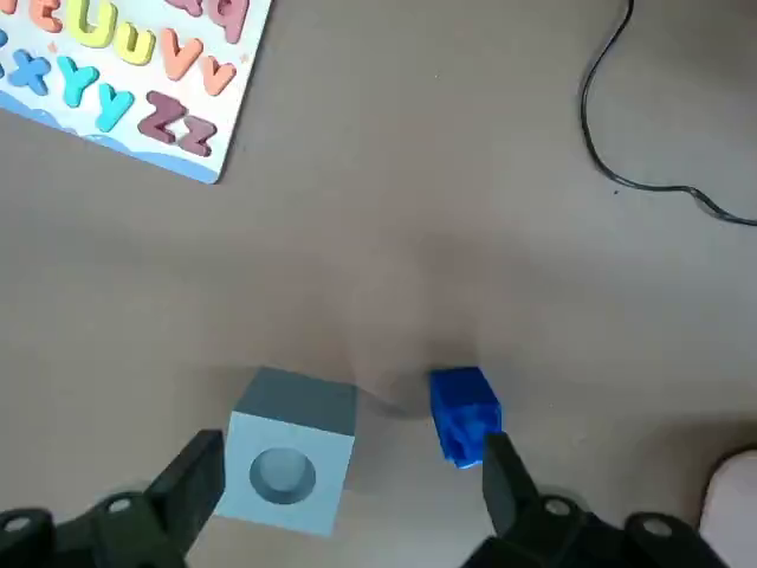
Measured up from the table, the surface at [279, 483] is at 6.7 cm.
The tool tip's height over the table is 23.4 cm.
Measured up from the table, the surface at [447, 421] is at 6.7 cm.
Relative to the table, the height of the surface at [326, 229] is 0.0 cm.
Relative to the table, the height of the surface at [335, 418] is 5.9 cm.
